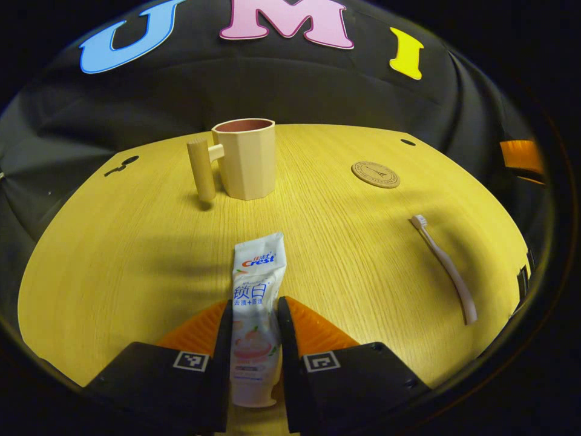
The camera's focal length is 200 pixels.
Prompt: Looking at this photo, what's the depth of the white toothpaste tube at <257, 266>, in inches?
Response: about 6.1in

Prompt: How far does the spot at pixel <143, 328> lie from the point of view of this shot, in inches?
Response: about 4.2in

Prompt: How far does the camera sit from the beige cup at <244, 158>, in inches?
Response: about 7.9in

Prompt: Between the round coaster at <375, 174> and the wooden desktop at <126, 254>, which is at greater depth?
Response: the round coaster

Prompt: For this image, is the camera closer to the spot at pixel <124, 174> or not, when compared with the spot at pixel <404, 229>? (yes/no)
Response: no

